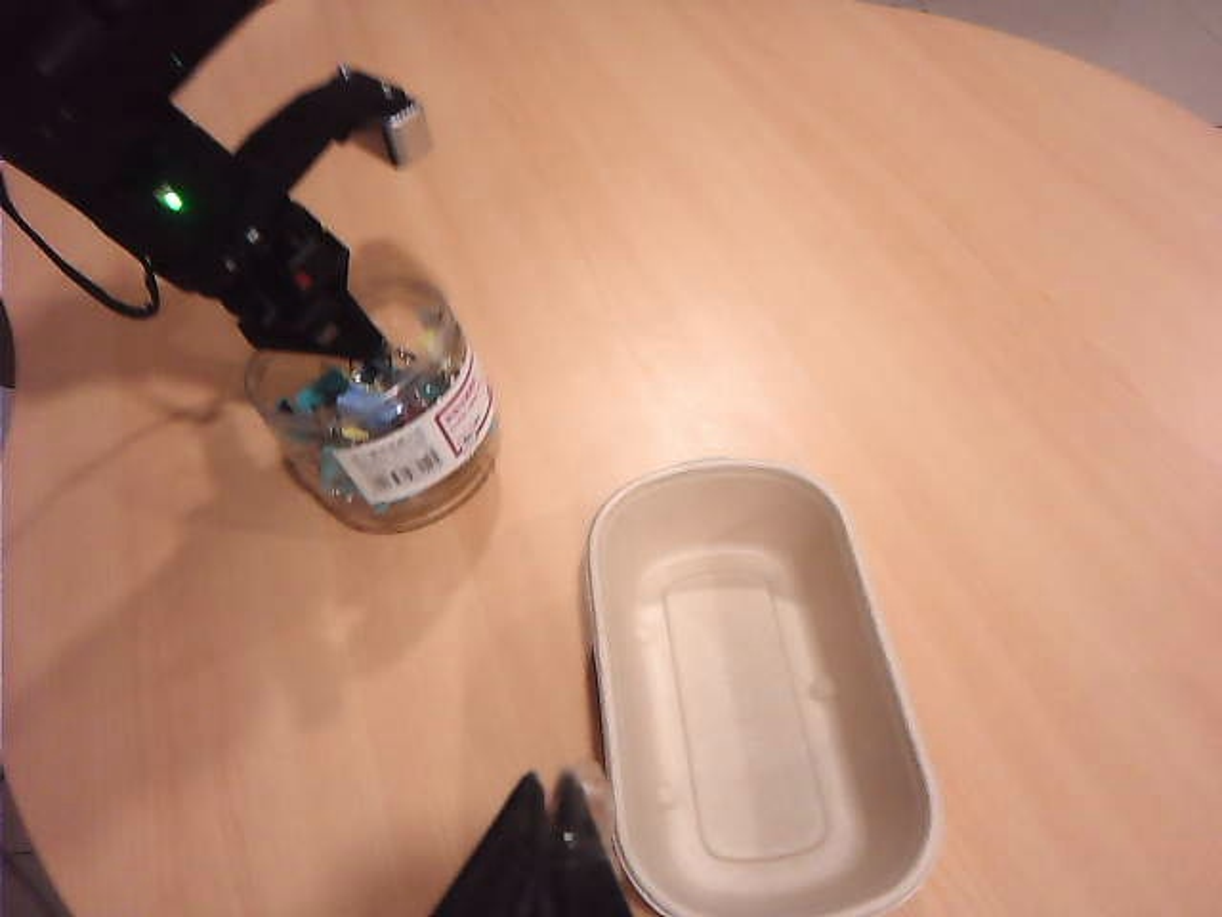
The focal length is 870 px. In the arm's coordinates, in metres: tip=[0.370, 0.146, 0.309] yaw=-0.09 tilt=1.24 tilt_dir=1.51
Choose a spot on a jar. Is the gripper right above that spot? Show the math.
Jar: pixel (392, 430)
Going straight down, the gripper lands: below the picture
Error right in the picture ≈ -0.114 m
Error up in the picture ≈ 0.219 m
Picture right, in the arm's axes = (cos(yaw), sin(yaw)) = (cos(-0.09), sin(-0.09)) = (0.996, -0.090)
Picture up, in the arm's axes = (-sin(yaw), cos(yaw)) = (0.090, 0.996)
Move = error right · picture right + error up · picture up = -0.114 · (0.996, -0.090) + 0.219 · (0.090, 0.996) = (-0.094, 0.228) m
Goal = tip + move = (0.370, 0.146) + (-0.094, 0.228) = (0.276, 0.374) m
Length of the move = √((-0.094)² + 0.228²) = 0.247 m
Lined up (within 0.02 m)? 0.247 ≥ 0.02, so no
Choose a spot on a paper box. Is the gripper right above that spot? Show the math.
Paper box: pixel (755, 690)
Going straight down, the gripper lands: below the picture
Error right in the picture ≈ 0.042 m
Error up in the picture ≈ 0.133 m
Picture right, in the arm's axes = (cos(yaw), sin(yaw)) = (cos(-0.09), sin(-0.09)) = (0.996, -0.090)
Picture up, in the arm's axes = (-sin(yaw), cos(yaw)) = (0.090, 0.996)
Move = error right · picture right + error up · picture up = 0.042 · (0.996, -0.090) + 0.133 · (0.090, 0.996) = (0.054, 0.129) m
Goal = tip + move = (0.370, 0.146) + (0.054, 0.129) = (0.424, 0.275) m
Length of the move = √(0.054² + 0.129²) = 0.140 m
Lined up (within 0.02 m)? 0.140 ≥ 0.02, so no
